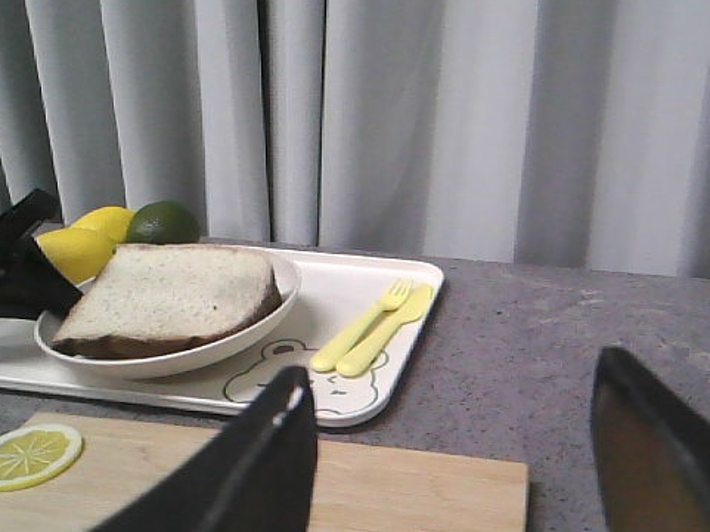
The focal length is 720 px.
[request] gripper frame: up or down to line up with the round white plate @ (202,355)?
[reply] The gripper should go down.
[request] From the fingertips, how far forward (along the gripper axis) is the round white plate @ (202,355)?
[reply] That'd be 35.5 cm.
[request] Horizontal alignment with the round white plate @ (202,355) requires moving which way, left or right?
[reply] Left for the round white plate @ (202,355).
